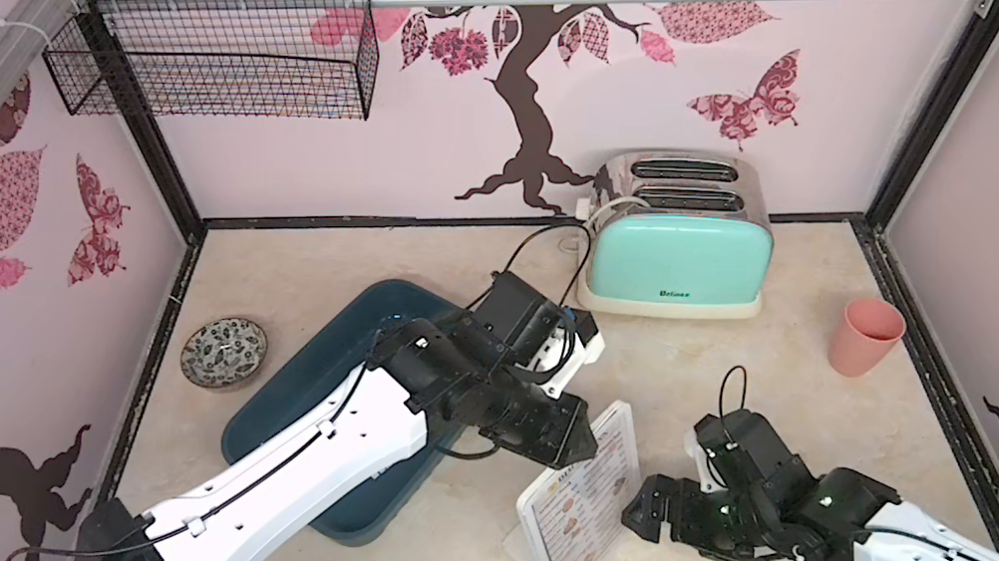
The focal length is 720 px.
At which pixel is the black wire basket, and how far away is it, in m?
(191, 39), 0.963 m
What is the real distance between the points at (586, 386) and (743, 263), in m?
0.282
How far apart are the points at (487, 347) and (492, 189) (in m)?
0.692
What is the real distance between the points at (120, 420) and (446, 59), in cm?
70.5
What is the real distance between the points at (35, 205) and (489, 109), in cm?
61.8
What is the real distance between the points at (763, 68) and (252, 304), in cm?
86.3
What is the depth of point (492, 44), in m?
1.038
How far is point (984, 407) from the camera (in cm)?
102.9
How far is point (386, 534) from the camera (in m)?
0.890
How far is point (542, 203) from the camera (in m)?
1.258
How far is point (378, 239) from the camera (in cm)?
122.8
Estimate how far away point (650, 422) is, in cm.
99.5
